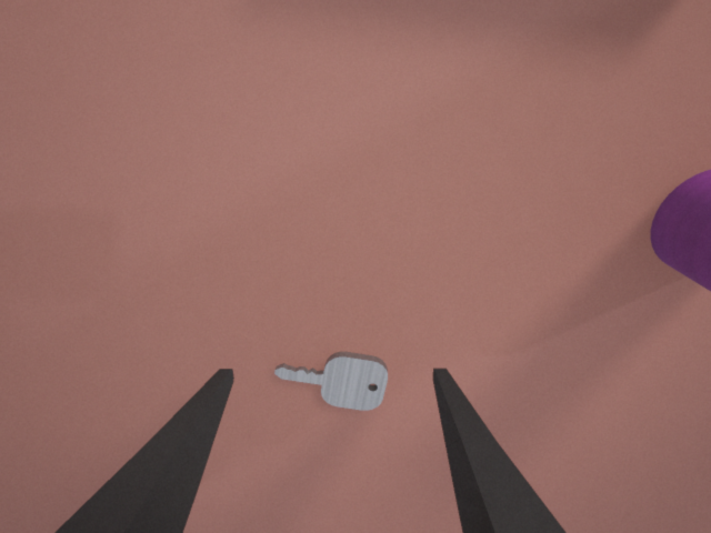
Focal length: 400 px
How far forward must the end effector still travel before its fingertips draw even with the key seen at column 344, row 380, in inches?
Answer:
Looks like 0.8 inches.
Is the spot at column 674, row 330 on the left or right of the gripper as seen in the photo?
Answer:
Right, judging by the image.
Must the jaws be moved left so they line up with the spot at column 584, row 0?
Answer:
no
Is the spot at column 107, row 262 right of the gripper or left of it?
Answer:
For the spot at column 107, row 262, it's left.
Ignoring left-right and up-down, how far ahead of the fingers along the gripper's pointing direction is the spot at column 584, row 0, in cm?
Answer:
The spot at column 584, row 0: 1.9 centimeters.
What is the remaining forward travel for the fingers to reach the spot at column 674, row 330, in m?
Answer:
0.021 meters or so.
